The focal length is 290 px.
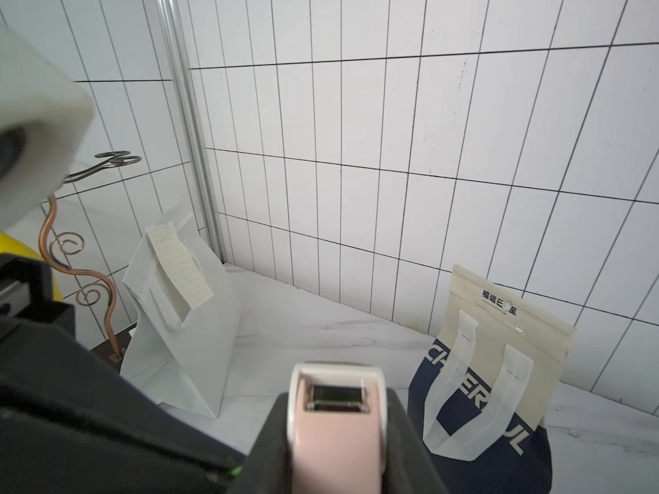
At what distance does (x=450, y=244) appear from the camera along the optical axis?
0.498 meters

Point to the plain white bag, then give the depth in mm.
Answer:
(185, 343), 396 mm

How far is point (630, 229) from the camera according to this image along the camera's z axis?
0.368 m

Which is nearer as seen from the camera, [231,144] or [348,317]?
[348,317]

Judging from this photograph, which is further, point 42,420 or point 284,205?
point 284,205

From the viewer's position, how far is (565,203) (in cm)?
39.3

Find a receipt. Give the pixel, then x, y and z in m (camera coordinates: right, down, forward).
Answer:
[179,263], at (-0.229, 0.024, 0.441)

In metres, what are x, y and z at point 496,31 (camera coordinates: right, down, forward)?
(0.215, -0.259, 0.361)

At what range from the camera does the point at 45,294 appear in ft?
0.357

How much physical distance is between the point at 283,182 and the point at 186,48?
0.340 metres

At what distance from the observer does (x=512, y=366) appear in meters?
0.255

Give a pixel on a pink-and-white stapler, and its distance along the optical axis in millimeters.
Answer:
(337, 436), 77 millimeters

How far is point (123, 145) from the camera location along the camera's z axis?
0.579 meters

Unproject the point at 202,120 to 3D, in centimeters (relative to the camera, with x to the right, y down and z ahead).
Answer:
(-29.9, -27.9, 68.0)

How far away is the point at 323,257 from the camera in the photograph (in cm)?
65.4

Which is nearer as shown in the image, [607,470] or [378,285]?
[607,470]

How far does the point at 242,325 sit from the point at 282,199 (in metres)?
0.268

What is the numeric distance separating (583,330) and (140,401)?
0.583m

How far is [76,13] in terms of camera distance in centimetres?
47.8

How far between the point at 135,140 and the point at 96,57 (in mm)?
138
